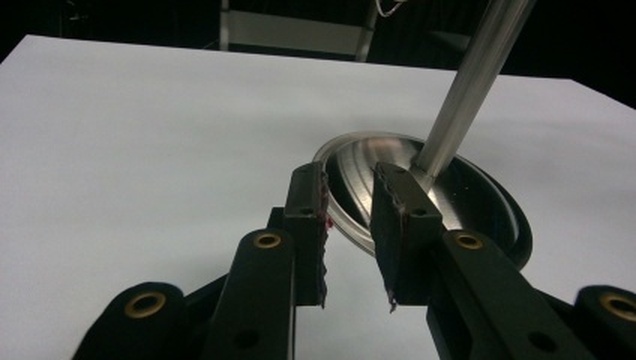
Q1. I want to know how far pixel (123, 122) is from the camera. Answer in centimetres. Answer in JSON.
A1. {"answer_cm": 22.2}

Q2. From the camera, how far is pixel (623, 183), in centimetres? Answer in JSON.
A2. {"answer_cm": 29.8}

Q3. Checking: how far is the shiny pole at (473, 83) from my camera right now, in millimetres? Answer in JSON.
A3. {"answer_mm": 173}

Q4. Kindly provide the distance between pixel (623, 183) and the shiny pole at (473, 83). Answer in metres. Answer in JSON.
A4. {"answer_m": 0.240}

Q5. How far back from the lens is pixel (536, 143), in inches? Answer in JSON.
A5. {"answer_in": 13.1}

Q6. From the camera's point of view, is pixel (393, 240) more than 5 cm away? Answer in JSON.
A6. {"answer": true}

